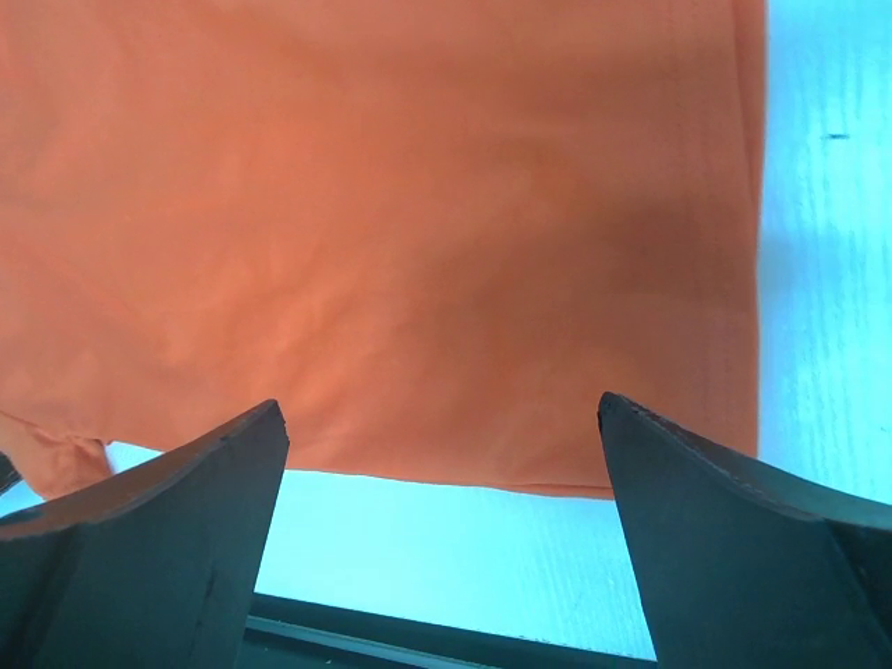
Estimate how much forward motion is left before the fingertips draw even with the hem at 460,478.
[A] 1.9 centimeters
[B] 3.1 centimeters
A
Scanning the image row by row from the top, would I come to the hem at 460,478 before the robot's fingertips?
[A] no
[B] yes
A
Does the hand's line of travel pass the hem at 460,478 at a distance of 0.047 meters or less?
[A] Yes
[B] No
B
